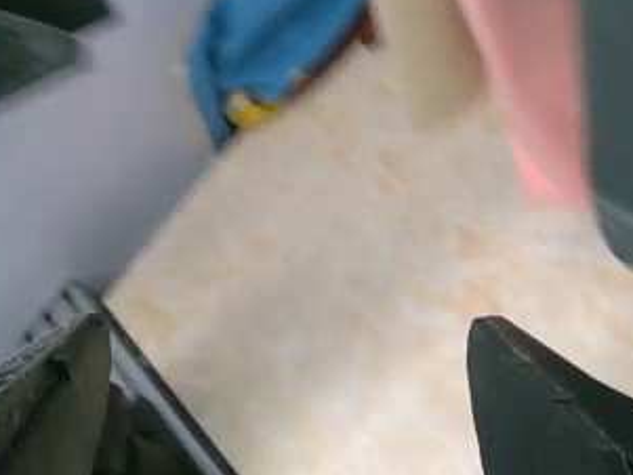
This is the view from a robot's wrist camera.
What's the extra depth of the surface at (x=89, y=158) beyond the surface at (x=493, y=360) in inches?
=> 26.8
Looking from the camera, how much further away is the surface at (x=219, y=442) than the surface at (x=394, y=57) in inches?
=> 11.2
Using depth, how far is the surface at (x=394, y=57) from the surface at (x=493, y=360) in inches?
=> 10.2
